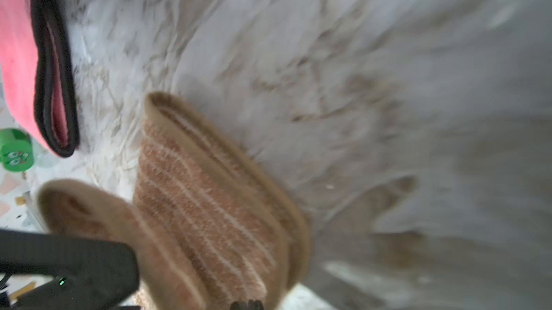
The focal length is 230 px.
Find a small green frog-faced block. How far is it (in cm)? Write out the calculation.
Position in the image: (12, 144)
Edge pixels: (10, 128), (14, 171)
Size in pixels = √((14 - 10)² + (171 - 128)²) = 43 px
True size ≈ 6.6 cm
Distance = focal length · true size / size in pixels = 230 · 6.6 / 43 = 35.3 cm
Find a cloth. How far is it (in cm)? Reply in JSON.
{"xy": [214, 230], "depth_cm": 10.4}
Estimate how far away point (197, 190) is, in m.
0.11
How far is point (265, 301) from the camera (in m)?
0.10
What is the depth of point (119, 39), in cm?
15.8
